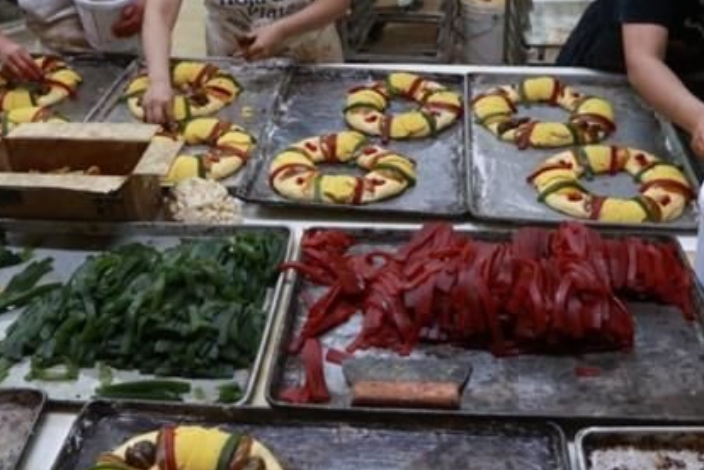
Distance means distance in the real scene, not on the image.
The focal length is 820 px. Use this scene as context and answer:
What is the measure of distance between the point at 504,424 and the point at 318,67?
5.99 ft

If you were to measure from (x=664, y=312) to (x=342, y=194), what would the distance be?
0.91 m

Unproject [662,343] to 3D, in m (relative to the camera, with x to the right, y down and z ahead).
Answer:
(0.70, 0.24, 1.87)

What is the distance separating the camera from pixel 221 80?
3.01 m

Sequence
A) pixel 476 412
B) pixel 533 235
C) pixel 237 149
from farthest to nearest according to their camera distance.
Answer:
pixel 237 149
pixel 533 235
pixel 476 412

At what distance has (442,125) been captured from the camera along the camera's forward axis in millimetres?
2704

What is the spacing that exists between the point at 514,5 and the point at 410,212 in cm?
352

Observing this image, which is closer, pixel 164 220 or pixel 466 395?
pixel 466 395

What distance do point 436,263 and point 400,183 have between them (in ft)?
1.69

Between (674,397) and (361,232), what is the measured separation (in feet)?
2.87

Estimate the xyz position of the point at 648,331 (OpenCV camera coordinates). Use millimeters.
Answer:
(683, 221, 1907)

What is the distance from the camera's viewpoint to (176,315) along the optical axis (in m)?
1.92

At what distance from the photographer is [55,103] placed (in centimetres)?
299

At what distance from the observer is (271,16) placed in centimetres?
332

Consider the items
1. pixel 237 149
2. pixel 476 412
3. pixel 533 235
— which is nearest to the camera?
pixel 476 412

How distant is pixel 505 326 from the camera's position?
1.87 m

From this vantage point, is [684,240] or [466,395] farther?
[684,240]

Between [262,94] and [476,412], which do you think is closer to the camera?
[476,412]

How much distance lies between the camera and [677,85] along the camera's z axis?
2.47 metres

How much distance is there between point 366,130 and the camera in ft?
8.84

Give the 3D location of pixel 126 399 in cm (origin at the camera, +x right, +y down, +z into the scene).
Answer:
(-48, 35, 174)

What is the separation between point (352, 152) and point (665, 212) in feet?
3.05

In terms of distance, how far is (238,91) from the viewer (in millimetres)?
2996
